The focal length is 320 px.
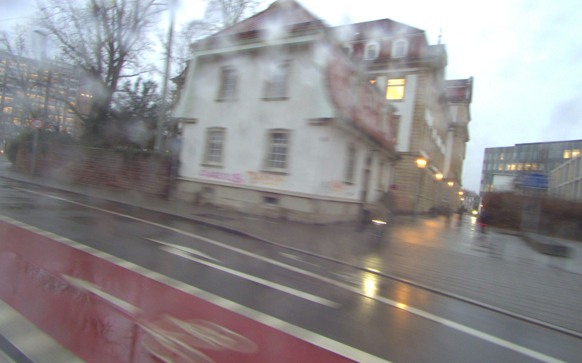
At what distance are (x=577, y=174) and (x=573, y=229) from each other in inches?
1415

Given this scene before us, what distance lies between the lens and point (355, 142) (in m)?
16.1

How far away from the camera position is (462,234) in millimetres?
18542

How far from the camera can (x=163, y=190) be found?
17.1 m

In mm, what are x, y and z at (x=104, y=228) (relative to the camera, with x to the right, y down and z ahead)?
(-4594, 1126, 7930)

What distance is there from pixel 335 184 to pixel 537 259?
8005 millimetres

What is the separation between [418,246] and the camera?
1072 cm

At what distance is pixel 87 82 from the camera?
25.2m

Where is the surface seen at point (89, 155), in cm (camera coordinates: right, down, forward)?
(-1291, -159, 2080)

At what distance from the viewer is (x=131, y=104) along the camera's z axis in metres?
24.1

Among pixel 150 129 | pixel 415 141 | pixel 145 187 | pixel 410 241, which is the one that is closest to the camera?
pixel 410 241

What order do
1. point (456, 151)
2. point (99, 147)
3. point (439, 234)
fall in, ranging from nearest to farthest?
point (439, 234), point (99, 147), point (456, 151)

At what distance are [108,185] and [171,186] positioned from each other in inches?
205

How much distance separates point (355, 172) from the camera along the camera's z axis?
16.6 m

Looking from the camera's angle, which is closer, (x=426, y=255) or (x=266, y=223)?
(x=426, y=255)

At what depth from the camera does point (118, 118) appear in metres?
22.9

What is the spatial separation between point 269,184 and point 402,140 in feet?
72.8

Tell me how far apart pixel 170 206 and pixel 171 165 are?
3.75 metres

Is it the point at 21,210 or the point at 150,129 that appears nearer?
the point at 21,210

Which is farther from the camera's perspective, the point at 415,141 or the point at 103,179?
the point at 415,141

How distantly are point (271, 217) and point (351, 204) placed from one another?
448 cm

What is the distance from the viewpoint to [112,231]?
7.74m

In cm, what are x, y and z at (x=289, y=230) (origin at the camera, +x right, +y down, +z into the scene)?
(-5, 167, 1116)
